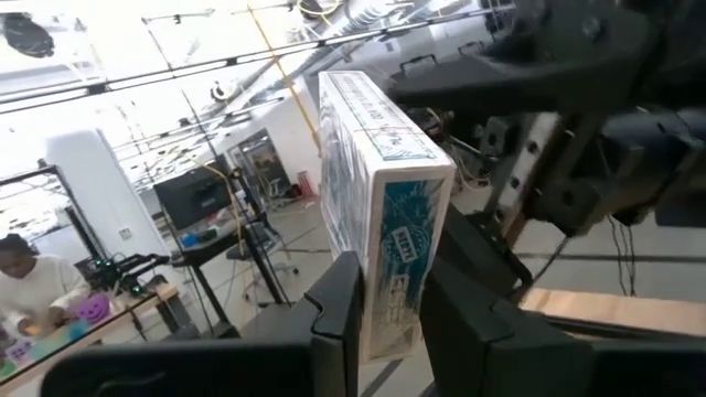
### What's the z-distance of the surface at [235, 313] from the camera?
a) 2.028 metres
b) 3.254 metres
b

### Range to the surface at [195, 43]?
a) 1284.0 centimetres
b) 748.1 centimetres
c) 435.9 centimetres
c

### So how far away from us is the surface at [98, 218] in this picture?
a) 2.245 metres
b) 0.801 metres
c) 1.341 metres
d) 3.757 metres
d

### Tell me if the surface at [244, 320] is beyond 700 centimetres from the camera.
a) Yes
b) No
b

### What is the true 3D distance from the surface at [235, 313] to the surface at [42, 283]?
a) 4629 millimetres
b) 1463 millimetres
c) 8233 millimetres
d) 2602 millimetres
b

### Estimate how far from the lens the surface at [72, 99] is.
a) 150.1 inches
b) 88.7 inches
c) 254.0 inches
a

